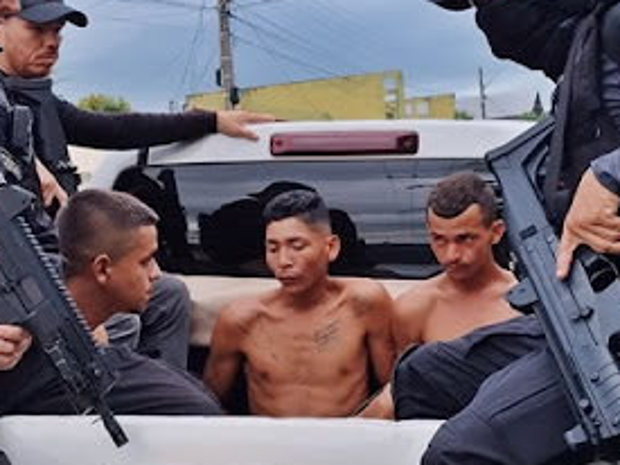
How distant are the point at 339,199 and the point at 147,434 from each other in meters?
2.00

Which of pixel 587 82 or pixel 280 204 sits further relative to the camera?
pixel 280 204

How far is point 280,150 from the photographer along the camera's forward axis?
4024 millimetres

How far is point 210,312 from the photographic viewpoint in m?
3.90

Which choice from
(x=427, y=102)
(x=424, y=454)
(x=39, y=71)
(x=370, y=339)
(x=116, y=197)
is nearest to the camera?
(x=424, y=454)

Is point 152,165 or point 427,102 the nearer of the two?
point 152,165

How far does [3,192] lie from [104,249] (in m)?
0.71

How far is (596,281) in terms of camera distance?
2263 millimetres

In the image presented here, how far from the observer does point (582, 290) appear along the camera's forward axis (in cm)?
223

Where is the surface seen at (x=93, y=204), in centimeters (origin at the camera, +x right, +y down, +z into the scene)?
(-50, -6, 305)

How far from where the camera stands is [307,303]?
370 cm

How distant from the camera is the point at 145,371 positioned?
109 inches

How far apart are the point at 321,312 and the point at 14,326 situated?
4.90ft

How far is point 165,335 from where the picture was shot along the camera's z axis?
12.2 ft

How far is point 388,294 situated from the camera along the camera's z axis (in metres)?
3.81

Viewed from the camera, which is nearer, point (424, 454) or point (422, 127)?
point (424, 454)

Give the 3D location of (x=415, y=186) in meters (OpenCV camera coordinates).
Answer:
(0.32, -0.14, 4.05)

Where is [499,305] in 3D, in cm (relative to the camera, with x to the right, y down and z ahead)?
(50, 19, 357)

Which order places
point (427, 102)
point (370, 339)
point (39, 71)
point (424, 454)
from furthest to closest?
1. point (427, 102)
2. point (39, 71)
3. point (370, 339)
4. point (424, 454)

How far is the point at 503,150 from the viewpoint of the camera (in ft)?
8.06

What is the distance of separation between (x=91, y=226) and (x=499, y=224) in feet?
3.93

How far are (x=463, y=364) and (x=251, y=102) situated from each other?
45093 mm

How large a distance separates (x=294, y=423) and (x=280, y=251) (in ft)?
5.10
